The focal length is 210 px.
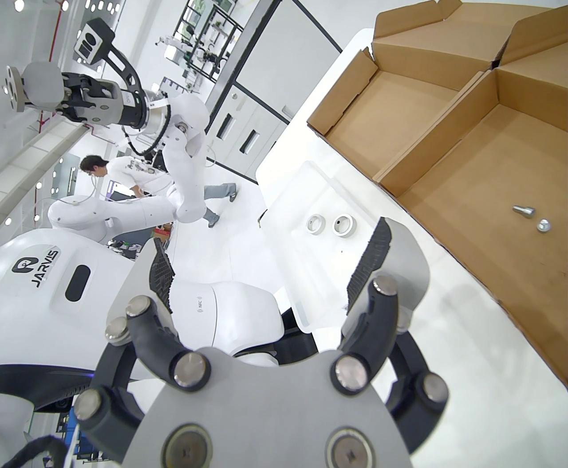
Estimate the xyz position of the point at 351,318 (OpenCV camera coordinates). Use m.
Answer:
(0.030, 0.035, 0.078)

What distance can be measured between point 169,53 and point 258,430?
5592 mm

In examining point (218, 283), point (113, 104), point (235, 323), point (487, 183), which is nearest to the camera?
point (487, 183)

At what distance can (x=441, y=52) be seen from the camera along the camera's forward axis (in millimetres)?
316

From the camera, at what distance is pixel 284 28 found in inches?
30.06

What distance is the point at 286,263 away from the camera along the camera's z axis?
1.530ft

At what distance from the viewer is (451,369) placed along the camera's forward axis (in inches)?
9.72

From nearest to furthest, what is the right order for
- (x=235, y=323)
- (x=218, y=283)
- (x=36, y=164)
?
(x=235, y=323), (x=218, y=283), (x=36, y=164)

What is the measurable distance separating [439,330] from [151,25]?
620.6cm

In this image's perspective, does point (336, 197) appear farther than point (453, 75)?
Yes

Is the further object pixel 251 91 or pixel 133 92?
pixel 251 91

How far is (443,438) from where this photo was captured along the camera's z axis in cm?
22.6

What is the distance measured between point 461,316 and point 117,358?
361 mm

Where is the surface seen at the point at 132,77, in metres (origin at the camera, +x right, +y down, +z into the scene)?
(-0.236, -0.257, 0.351)

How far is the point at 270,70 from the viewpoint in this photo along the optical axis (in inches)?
33.49

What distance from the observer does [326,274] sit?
0.450m

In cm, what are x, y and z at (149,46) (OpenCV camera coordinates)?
(-250.3, -376.6, 420.6)

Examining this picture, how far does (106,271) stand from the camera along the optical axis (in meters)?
0.393

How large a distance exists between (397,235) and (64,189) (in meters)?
7.238

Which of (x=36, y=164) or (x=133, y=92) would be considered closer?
(x=133, y=92)

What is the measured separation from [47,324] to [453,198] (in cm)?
62.0

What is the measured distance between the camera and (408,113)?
40.5 cm

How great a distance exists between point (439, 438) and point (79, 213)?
0.692 meters
